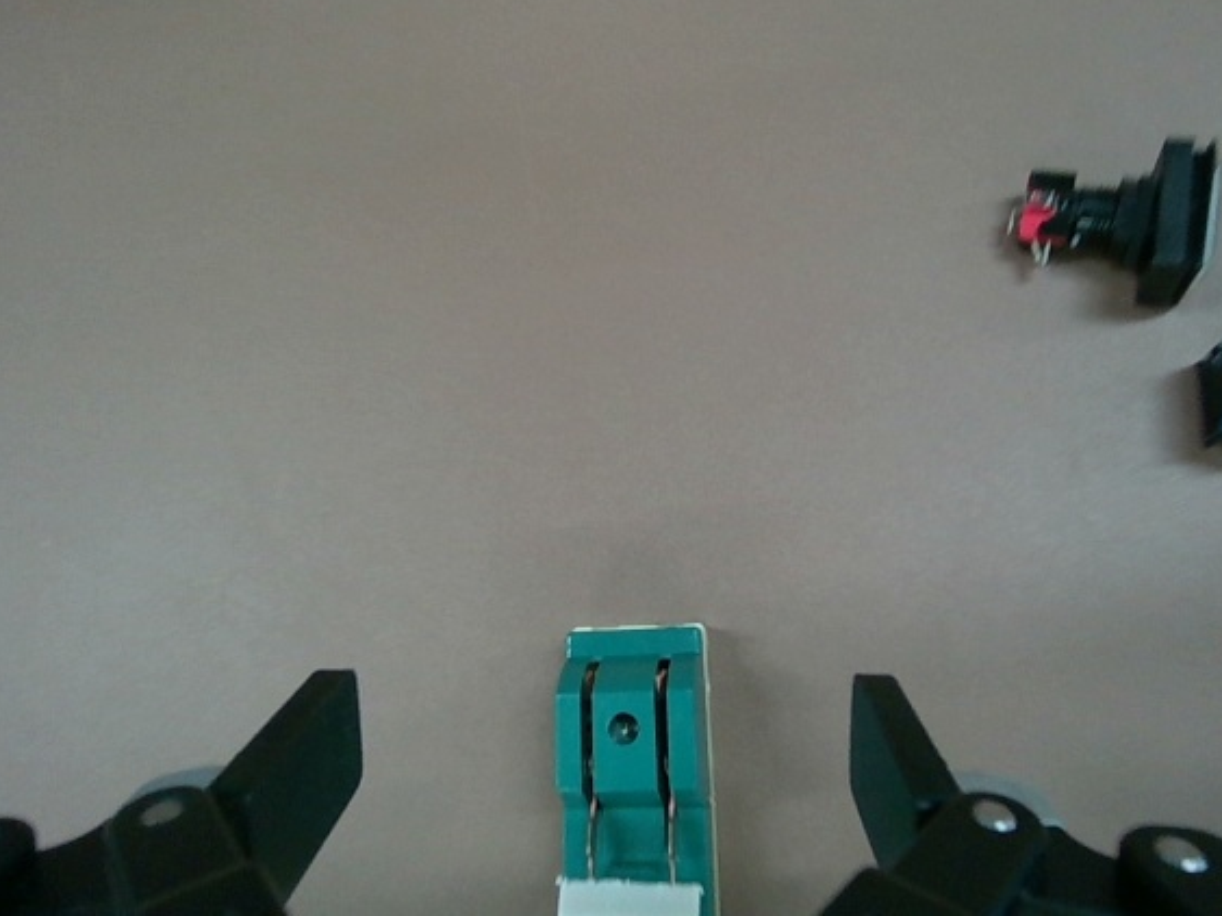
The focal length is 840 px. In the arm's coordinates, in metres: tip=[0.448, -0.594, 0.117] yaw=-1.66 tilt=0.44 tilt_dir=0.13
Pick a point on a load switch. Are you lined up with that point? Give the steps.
Load switch: pixel (634, 752)
Spot straight below the gripper: (652, 714)
Gap right in the picture ≈ -0.006 m
Gap up in the picture ≈ -0.010 m
Picture right, in the arm's axes = (cos(yaw), sin(yaw)) = (cos(-1.66), sin(-1.66)) = (-0.089, -0.996)
Picture up, in the arm's axes = (-sin(yaw), cos(yaw)) = (0.996, -0.089)
Move = gap right × picture right + gap up × picture up = -0.006 × (-0.089, -0.996) + (-0.010) × (0.996, -0.089) = (-0.009, 0.007) m
New position = tip + move = (0.448, -0.594) + (-0.009, 0.007) = (0.439, -0.587) m
Length of the move = √((-0.009)² + 0.007²) = 0.011 m
Lined up (within 0.02 m)? 0.011 < 0.02, so yes
